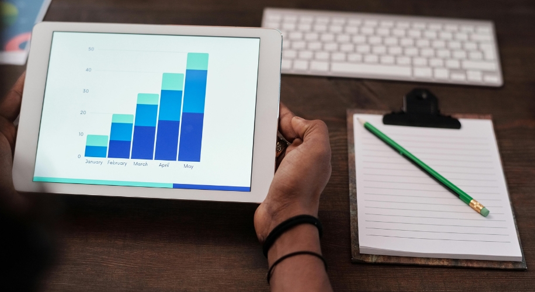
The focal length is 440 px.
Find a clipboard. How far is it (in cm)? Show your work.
Location: (415, 118)
Endpoints: (405, 97), (438, 266)
Span in the image = sqrt((438 - 405)^2 + (266 - 97)^2) = 172 px
Real span: about 19.0 cm
Depth = focal length * real span / span in the image = 440 * 19.0 / 172 = 48.6 cm
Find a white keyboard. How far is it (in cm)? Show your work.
Location: (386, 47)
Endpoints: (262, 25), (499, 59)
Span in the image = sqrt((499 - 262)^2 + (59 - 25)^2) = 239 px
Real span: about 29.0 cm
Depth = focal length * real span / span in the image = 440 * 29.0 / 239 = 53.4 cm
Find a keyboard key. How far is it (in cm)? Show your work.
Location: (371, 69)
Endpoints: (330, 66), (411, 72)
Span in the image = sqrt((411 - 330)^2 + (72 - 66)^2) = 81 px
Real span: about 9.6 cm
Depth = focal length * real span / span in the image = 440 * 9.6 / 81 = 52.1 cm
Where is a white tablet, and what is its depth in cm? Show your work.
Location: (150, 111)
Endpoints: (22, 113), (277, 108)
Span in the image = sqrt((277 - 22)^2 + (113 - 108)^2) = 255 px
Real span: about 24.2 cm
Depth = focal length * real span / span in the image = 440 * 24.2 / 255 = 41.8 cm
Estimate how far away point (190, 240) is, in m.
0.43
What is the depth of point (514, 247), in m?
0.42
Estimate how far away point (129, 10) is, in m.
0.57
